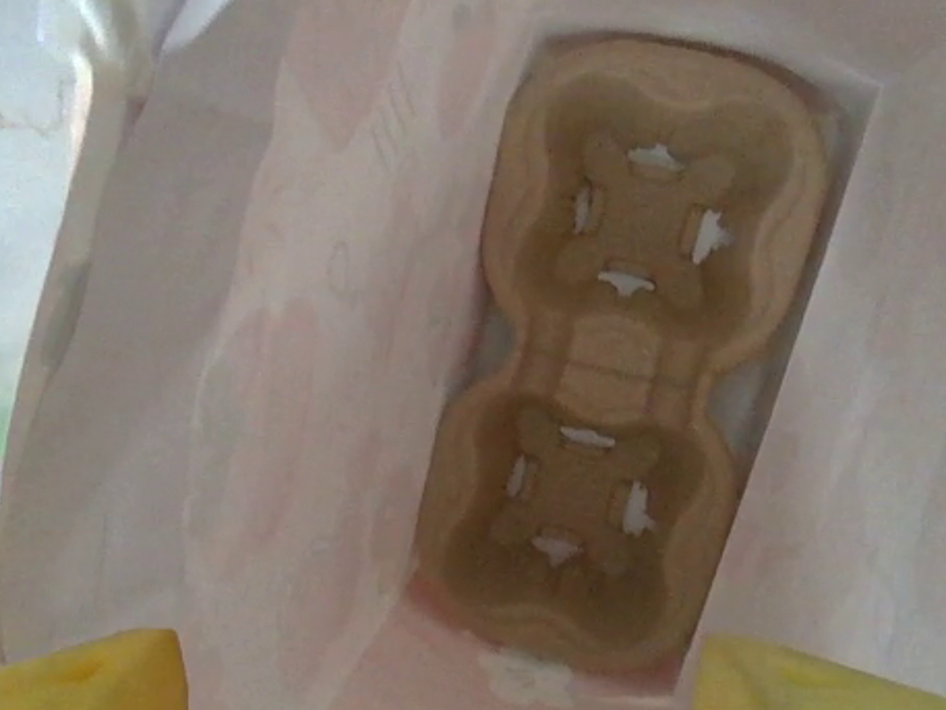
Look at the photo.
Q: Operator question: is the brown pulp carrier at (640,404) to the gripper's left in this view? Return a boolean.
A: False
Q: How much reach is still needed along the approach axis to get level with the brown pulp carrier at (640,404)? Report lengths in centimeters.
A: 18.1 centimeters
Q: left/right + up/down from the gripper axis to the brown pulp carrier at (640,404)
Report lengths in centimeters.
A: Right by 7.1 centimeters / down by 6.2 centimeters
